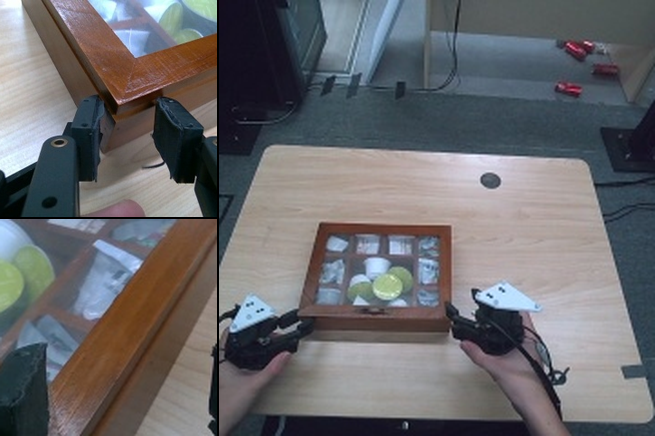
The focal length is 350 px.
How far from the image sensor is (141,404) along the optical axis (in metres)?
0.18

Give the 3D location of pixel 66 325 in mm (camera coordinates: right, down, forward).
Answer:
(-21, -1, 176)

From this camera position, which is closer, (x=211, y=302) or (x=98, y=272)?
(x=98, y=272)

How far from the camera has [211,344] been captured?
222 mm

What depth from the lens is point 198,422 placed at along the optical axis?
0.19 metres

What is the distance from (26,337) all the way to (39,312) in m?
0.02

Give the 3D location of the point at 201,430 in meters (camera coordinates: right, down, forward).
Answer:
(0.050, 0.056, 0.185)

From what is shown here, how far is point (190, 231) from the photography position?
20.5 centimetres

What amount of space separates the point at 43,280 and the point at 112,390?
0.09 meters

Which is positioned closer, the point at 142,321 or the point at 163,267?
the point at 142,321

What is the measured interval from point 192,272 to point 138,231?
5.1cm

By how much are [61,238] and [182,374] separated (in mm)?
114

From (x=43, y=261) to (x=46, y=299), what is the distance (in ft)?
0.11

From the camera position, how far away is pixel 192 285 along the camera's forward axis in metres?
0.19

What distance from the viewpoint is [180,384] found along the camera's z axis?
206 millimetres

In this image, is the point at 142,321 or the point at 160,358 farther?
the point at 160,358

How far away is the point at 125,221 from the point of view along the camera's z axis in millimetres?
229

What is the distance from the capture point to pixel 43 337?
17.3 cm

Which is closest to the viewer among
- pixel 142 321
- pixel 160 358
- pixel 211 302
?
pixel 142 321

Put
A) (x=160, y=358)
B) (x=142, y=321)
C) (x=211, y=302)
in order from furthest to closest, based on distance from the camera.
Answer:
(x=211, y=302) → (x=160, y=358) → (x=142, y=321)

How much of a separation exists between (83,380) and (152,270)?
75mm

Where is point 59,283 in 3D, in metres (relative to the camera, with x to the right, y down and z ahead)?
(-0.028, -0.025, 0.198)

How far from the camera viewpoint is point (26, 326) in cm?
17.9
